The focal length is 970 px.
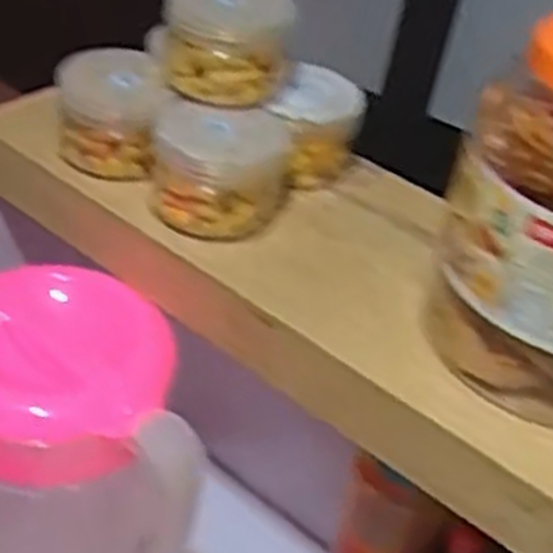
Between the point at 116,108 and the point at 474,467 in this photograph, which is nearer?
the point at 474,467

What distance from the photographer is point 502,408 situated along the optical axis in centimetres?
55.9

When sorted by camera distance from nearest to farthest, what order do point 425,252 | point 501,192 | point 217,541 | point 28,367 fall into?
point 501,192 < point 28,367 < point 425,252 < point 217,541

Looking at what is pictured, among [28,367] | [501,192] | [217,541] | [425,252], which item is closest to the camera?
[501,192]

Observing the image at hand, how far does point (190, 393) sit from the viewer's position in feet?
2.800

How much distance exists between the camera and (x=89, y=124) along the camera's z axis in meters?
0.658

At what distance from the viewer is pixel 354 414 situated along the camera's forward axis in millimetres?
568

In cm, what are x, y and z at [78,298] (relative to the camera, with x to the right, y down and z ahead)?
(-12.6, 1.4, 61.6)

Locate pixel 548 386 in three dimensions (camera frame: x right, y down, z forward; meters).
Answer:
(0.148, 0.059, 0.547)

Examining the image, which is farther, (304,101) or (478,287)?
(304,101)

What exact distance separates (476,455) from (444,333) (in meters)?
0.073

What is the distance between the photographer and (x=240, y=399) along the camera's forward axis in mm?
848

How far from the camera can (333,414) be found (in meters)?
0.584

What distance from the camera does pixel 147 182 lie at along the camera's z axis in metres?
0.671

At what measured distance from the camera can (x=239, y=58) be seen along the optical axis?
2.061 feet

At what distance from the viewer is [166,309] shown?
646mm

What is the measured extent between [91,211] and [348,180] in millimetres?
192

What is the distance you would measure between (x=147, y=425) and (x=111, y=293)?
97 mm

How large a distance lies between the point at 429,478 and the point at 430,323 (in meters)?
0.089

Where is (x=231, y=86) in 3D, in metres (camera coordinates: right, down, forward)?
(-0.031, -0.129, 0.649)

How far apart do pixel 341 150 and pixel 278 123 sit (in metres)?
0.072

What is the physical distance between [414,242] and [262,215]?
0.336ft

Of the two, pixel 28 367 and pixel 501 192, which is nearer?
pixel 501 192
